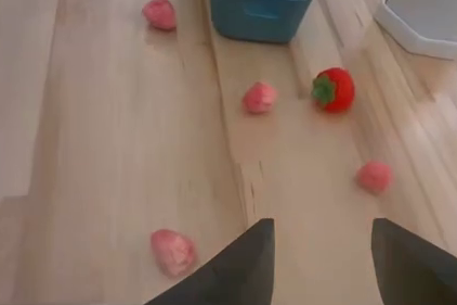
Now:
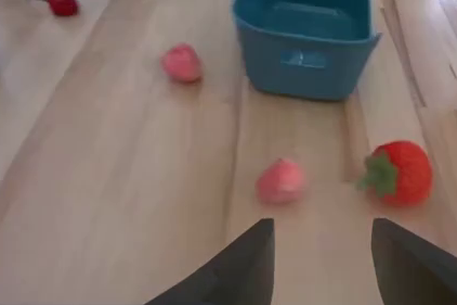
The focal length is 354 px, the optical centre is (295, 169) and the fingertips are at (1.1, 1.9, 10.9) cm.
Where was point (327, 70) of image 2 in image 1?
[277, 20]
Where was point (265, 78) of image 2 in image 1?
[230, 26]
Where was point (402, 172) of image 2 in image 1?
[338, 86]
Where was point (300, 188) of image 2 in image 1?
[273, 101]
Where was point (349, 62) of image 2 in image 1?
[293, 14]
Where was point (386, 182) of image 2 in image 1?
[328, 94]
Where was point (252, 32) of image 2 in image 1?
out of view
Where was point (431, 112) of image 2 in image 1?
[348, 51]
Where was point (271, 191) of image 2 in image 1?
[254, 103]
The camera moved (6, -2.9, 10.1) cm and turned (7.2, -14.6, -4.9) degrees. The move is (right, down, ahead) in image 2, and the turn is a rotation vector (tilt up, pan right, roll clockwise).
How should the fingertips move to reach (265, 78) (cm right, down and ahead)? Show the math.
Same point in image 1: (230, 26)
Lens distortion: small
With the camera's turn undone = (230, 26) rotated by (-7.2, 14.6, 4.9) degrees = (332, 76)
Parallax in x = 332 - 265 = 67 px
Pixels from centre = 332 - 295 = 37 px
Depth = (focal length × move right - pixels from centre × move ahead) / parallax = (354 × 6 - 37 × 10.1) / 67 = (2124 - 373.7) / 67 = 1750.3 / 67 = 26.1 cm
Right of the camera = (x - centre x) × depth / focal length = (265 - 295) × 26.1 / 354 = -2.2 cm
Down from the camera = (y - centre y) × depth / focal length = (78 - 169) × 26.1 / 354 = -6.7 cm
From the fingertips = (right, down, depth) - fingertips = (-2.2, -6.7, 26.1) - (1.1, 1.9, 10.9) = (-3.3, -8.6, 15.2) cm
If I closed now, would that point be between the fingertips? no
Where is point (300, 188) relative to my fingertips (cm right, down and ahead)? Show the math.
Same point in image 1: (273, 101)
Lens distortion: small
With the camera's turn undone = (273, 101) rotated by (-7.2, 14.6, 4.9) degrees = (368, 148)
Parallax in x = 368 - 300 = 68 px
Pixels from centre = 368 - 295 = 73 px
Depth = (focal length × move right - pixels from centre × move ahead) / parallax = (354 × 6 - 73 × 10.1) / 68 = (2124 - 737.3) / 68 = 1386.7 / 68 = 20.4 cm
Right of the camera = (x - centre x) × depth / focal length = (300 - 295) × 20.4 / 354 = 0.3 cm
Down from the camera = (y - centre y) × depth / focal length = (188 - 169) × 20.4 / 354 = 1.1 cm
From the fingertips = (right, down, depth) - fingertips = (0.3, 1.1, 20.4) - (1.1, 1.9, 10.9) = (-0.8, -0.8, 9.5) cm
If I closed now, would that point be between the fingertips? no
